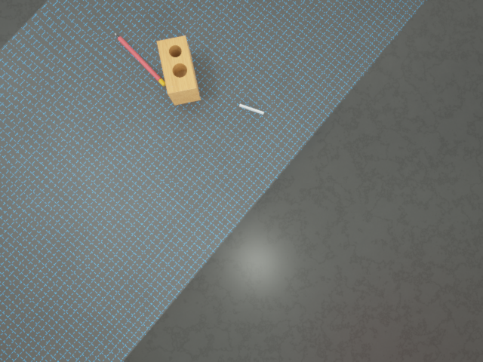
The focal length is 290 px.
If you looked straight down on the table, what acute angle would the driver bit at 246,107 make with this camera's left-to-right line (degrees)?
19°
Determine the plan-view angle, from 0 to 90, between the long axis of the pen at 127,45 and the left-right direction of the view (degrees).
46°
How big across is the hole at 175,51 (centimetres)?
2 cm
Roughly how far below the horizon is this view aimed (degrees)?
86°
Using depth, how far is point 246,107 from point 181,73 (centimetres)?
12 cm
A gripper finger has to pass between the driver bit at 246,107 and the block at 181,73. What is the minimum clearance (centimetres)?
7 cm
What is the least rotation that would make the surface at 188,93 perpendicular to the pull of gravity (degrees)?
90°
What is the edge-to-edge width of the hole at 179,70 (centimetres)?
2 cm
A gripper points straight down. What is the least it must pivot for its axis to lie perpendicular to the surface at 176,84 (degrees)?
0°
